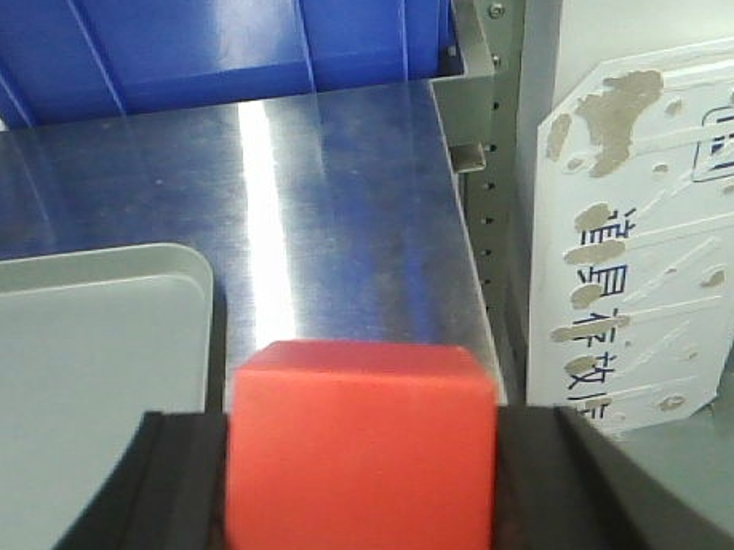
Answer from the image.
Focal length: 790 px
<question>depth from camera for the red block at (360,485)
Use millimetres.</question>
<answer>98 millimetres.</answer>
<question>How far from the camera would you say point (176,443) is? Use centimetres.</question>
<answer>10.3 centimetres.</answer>
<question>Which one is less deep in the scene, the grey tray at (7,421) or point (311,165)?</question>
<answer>The grey tray at (7,421).</answer>
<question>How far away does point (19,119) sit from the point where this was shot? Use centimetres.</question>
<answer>54.2 centimetres.</answer>
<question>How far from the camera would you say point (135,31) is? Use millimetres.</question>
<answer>494 millimetres.</answer>
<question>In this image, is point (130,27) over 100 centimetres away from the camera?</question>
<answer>No.</answer>
